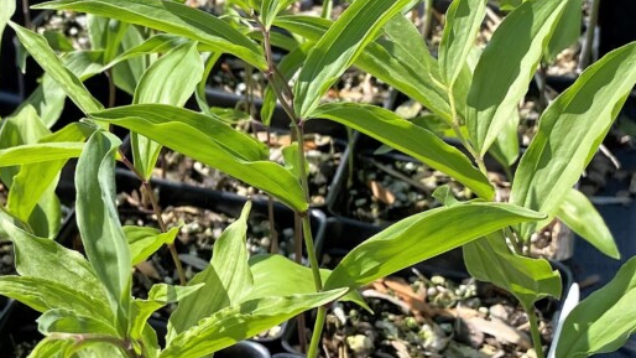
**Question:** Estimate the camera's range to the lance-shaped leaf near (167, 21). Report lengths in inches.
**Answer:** 21.0 in

